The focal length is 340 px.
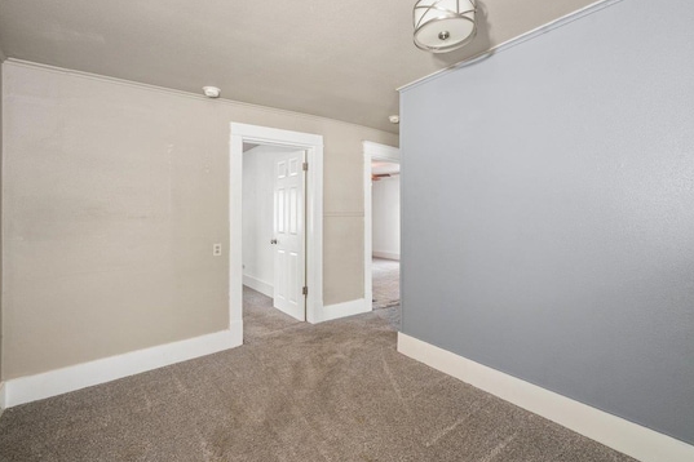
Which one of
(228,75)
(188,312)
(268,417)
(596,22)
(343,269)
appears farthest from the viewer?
(343,269)

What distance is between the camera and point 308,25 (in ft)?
6.51

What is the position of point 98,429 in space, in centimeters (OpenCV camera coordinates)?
(-151, 120, 220)

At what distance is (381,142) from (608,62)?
2849 millimetres

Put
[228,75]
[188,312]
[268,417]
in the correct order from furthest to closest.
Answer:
[188,312], [228,75], [268,417]

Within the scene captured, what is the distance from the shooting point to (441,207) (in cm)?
275

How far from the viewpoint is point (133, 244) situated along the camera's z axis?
9.54 ft

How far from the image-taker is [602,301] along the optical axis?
75.2 inches

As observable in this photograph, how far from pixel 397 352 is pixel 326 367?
2.20ft

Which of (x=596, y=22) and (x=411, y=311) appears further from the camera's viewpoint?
(x=411, y=311)

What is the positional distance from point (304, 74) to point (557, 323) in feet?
8.19

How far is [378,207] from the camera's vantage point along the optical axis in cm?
1047

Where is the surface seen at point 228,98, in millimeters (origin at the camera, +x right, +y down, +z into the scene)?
(-1121, -1262, 3240)

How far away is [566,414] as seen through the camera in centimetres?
207

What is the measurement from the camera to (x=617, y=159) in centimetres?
182

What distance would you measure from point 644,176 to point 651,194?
101 millimetres

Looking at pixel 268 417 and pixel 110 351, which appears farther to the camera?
pixel 110 351

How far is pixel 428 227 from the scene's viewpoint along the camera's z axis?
2858 mm

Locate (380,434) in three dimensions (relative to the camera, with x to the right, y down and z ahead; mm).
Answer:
(200, 1183, 2063)

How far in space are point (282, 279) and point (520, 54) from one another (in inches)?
138

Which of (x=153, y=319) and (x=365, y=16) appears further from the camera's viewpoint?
(x=153, y=319)

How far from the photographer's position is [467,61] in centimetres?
249

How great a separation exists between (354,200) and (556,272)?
255cm
